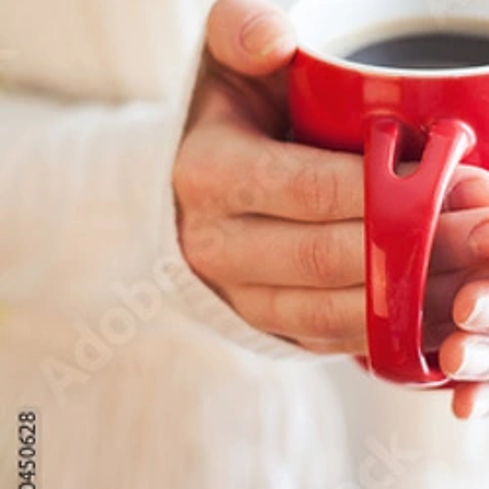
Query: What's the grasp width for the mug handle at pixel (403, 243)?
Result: 1.7 cm
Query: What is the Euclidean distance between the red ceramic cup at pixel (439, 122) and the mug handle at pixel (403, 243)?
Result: 3.9 cm
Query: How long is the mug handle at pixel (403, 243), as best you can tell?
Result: 6.6 cm
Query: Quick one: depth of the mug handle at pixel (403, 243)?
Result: 45.5 cm
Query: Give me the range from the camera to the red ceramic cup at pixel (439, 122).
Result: 47.8 cm
